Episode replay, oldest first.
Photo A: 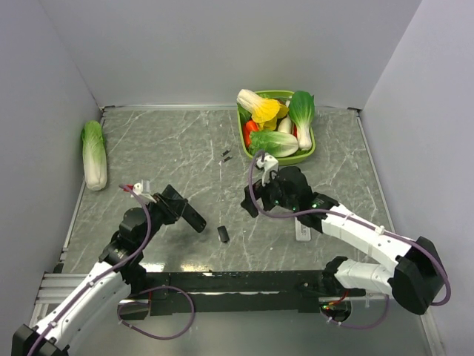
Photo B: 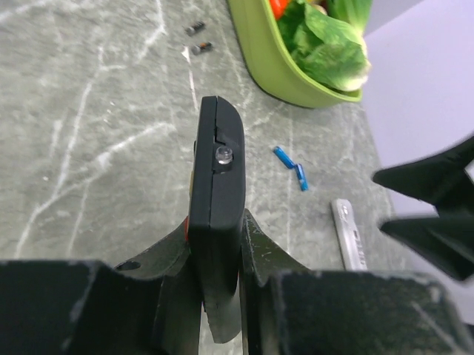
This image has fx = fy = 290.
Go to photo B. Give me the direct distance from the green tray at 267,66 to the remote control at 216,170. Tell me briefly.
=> It's about 37.7 cm.
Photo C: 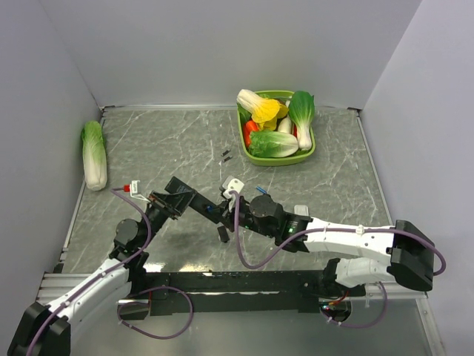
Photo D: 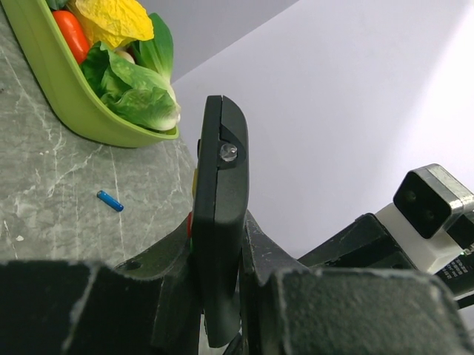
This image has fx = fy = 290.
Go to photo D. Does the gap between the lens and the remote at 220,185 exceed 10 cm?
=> no
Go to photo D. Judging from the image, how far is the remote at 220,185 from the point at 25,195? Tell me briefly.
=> Best guess: 32.1 cm.
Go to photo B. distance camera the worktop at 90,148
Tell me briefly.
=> It's about 24.6 cm away.
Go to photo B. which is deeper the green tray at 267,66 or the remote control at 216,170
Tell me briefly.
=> Looks like the green tray.
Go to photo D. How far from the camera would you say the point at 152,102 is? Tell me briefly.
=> Roughly 41.6 cm.
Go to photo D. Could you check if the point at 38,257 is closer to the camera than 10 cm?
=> no
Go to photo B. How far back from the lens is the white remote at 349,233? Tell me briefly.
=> Depth: 48.1 cm.
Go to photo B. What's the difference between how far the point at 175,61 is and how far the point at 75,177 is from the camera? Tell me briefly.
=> Around 11.6 cm deeper.
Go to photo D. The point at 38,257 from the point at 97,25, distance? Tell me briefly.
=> I get 34.2 cm.
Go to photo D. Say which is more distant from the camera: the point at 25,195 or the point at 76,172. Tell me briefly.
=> The point at 76,172 is deeper.
